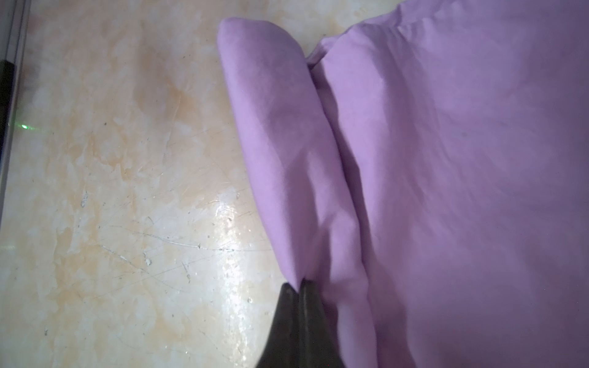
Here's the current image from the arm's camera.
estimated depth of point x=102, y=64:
10.9in.
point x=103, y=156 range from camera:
9.4in.
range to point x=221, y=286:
6.5in.
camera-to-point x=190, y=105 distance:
8.6in.
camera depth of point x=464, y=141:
4.8in.
